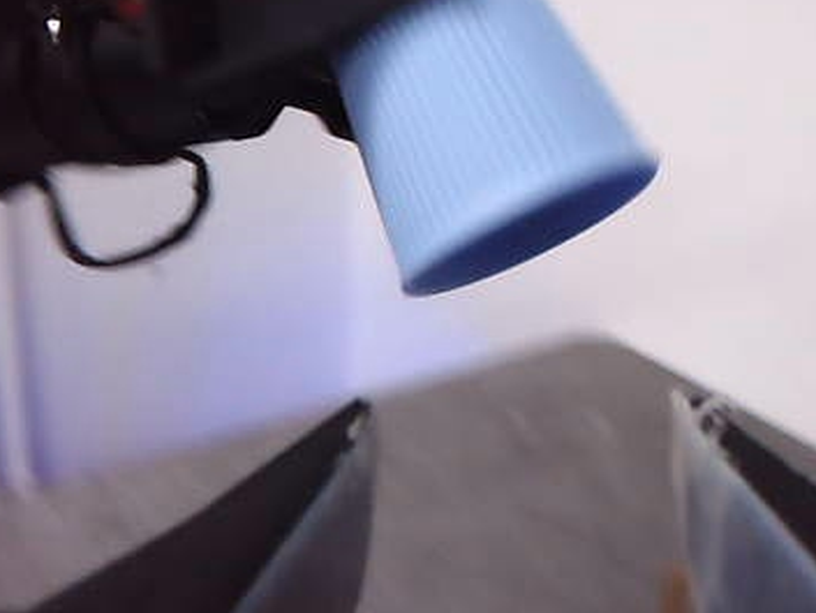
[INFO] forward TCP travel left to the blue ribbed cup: 5.0 in
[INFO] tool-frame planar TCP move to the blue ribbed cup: left by 0.5 in and up by 0.1 in
